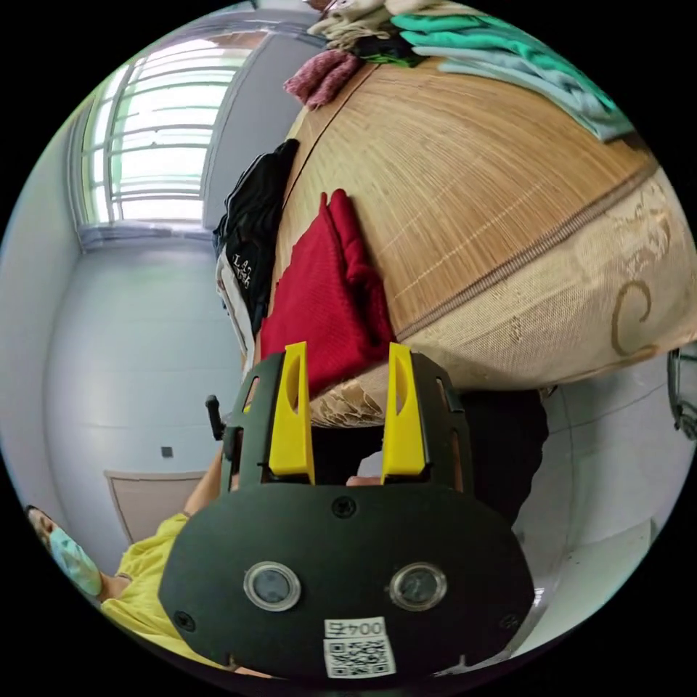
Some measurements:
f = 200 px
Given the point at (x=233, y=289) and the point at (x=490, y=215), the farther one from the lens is the point at (x=233, y=289).
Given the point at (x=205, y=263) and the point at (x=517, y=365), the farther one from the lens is the point at (x=205, y=263).
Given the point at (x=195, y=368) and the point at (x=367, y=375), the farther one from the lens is the point at (x=195, y=368).
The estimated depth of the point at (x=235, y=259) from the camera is 86.9 centimetres.
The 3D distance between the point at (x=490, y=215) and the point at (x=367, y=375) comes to 23.0 centimetres.
